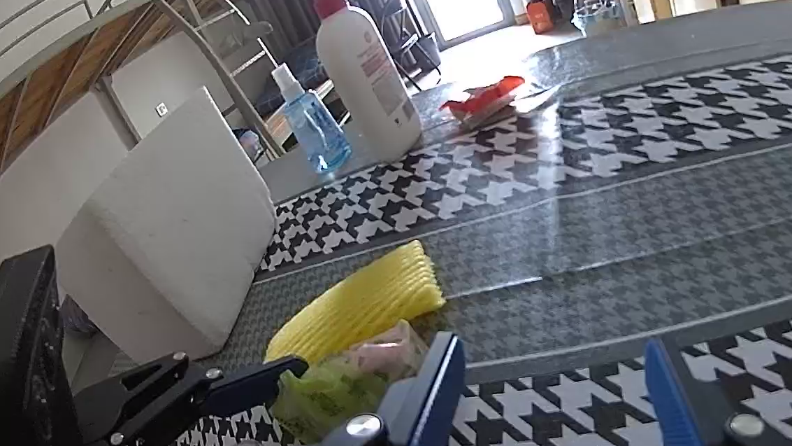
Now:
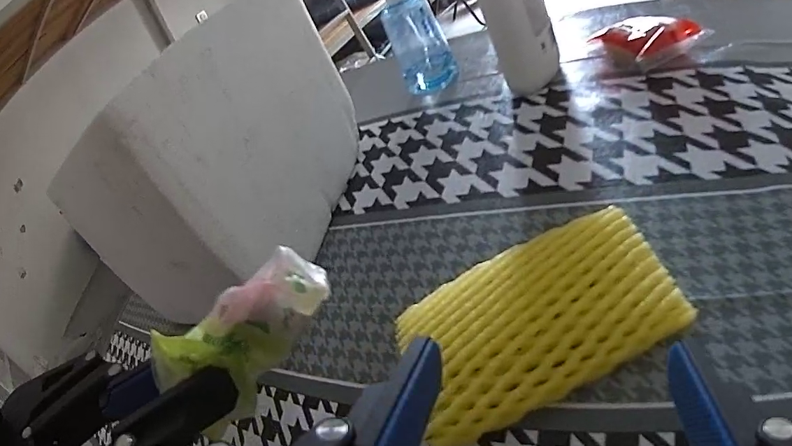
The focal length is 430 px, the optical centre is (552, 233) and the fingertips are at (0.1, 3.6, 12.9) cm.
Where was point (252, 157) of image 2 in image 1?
[188, 230]
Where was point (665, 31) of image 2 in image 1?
[490, 90]
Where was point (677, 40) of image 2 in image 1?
[500, 95]
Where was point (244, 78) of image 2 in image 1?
[179, 175]
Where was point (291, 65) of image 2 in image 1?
[215, 161]
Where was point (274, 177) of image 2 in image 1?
[206, 246]
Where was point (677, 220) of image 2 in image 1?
[465, 241]
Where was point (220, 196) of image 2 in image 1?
[167, 258]
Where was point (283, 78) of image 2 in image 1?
[209, 172]
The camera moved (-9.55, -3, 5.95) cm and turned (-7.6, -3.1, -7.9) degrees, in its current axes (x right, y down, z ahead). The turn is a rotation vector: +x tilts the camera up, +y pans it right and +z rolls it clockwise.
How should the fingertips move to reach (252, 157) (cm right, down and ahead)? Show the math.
Match in image 1: (188, 230)
Lens distortion: too large to triangulate
Estimated depth: about 19.4 cm
Right of the camera: about -16.8 cm
Down from the camera: about -4.2 cm
From the fingertips = (right, down, depth) - fingertips = (-16.8, -4.2, 19.4) - (0.1, 3.6, 12.9) = (-16.9, -7.8, 6.5) cm
Between the fingers? no
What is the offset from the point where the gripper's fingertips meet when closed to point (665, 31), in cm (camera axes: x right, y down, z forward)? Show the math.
Match in image 1: (490, 90)
Lens distortion: too large to triangulate
Estimated depth: about 27.7 cm
Right of the camera: about 8.1 cm
Down from the camera: about -14.5 cm
From the fingertips = (right, down, depth) - fingertips = (8.1, -14.5, 27.7) - (0.1, 3.6, 12.9) = (8.0, -18.1, 14.8) cm
Between the fingers? no
